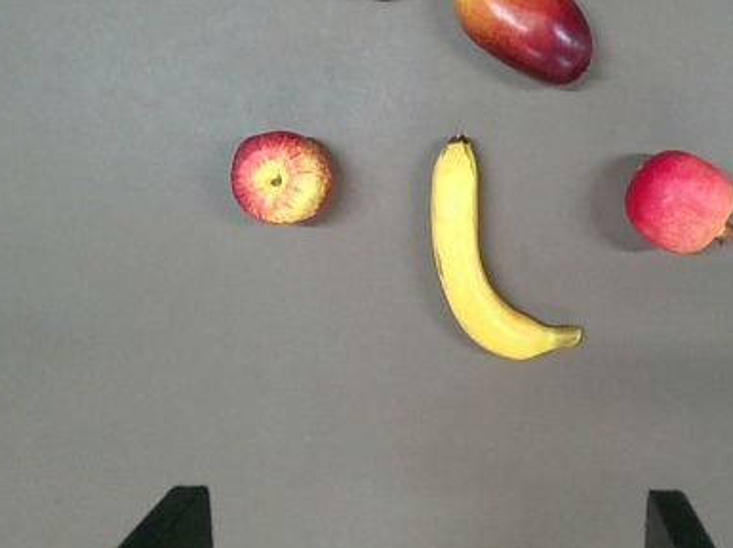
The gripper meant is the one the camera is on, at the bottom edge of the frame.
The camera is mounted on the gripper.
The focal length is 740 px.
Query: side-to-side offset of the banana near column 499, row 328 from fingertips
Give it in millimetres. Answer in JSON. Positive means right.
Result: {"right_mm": 29}
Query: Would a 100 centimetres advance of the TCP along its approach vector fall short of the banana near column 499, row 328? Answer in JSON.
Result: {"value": false}
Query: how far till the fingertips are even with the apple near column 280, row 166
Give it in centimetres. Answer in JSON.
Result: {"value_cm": 38}
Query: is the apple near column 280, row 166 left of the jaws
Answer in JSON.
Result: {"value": true}
